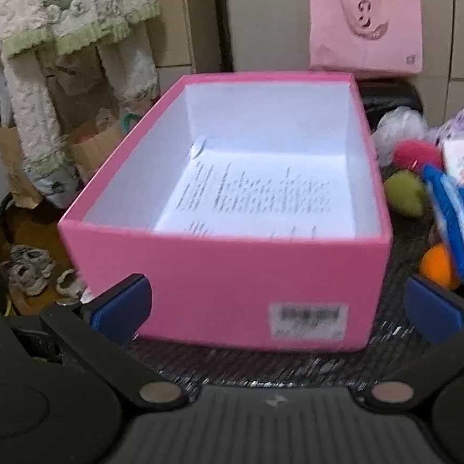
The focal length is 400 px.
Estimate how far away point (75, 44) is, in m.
0.882
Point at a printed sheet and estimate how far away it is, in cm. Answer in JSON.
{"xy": [259, 198], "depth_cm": 43.0}
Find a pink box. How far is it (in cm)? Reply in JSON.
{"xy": [227, 282], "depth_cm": 23.2}
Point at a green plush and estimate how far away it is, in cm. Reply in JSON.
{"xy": [407, 192], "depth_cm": 38.1}
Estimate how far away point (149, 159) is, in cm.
37.5
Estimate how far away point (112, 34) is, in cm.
102.6
